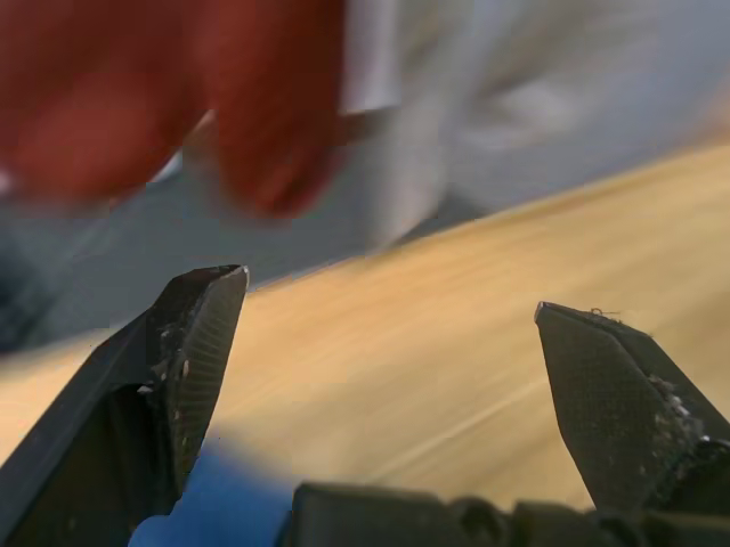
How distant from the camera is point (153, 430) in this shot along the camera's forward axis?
0.206 ft

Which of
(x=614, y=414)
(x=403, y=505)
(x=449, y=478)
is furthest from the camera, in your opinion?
(x=449, y=478)

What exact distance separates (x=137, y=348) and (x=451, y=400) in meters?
0.164

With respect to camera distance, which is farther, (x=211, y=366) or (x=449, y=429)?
(x=449, y=429)

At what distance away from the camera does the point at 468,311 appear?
0.751ft

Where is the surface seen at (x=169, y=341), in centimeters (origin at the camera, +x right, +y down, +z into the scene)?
(-2.9, 1.0, 6.5)

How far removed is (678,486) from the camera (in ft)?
0.203

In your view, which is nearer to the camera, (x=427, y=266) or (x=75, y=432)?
(x=75, y=432)

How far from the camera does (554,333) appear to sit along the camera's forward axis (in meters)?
0.096

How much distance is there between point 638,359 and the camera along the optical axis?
0.073 meters

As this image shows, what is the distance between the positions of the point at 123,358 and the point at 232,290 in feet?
0.099

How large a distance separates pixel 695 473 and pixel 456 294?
173mm

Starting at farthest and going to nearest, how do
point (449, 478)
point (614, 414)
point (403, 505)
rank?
point (449, 478), point (614, 414), point (403, 505)

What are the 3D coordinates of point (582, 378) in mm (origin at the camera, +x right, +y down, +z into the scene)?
(41, 20, 84)

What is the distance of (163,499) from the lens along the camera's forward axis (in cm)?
6.8

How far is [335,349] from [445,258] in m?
0.080

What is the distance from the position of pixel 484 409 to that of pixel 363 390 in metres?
0.057

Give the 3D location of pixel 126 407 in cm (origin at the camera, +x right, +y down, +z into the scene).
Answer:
(-3.3, 1.8, 6.0)

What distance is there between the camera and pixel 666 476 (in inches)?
2.48

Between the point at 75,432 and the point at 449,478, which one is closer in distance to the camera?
the point at 75,432

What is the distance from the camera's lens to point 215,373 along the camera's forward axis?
0.079m

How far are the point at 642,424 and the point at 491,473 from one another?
14.1cm

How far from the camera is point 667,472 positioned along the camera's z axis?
6.3cm
